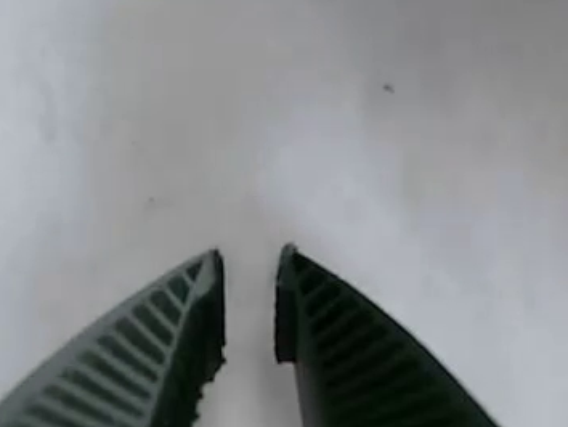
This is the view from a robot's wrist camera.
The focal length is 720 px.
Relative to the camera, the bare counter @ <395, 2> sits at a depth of 13 cm.
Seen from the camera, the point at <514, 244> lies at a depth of 12 cm.
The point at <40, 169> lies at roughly 17 cm from the camera.
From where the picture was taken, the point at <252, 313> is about 15 cm away.
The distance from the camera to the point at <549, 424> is 12 cm.
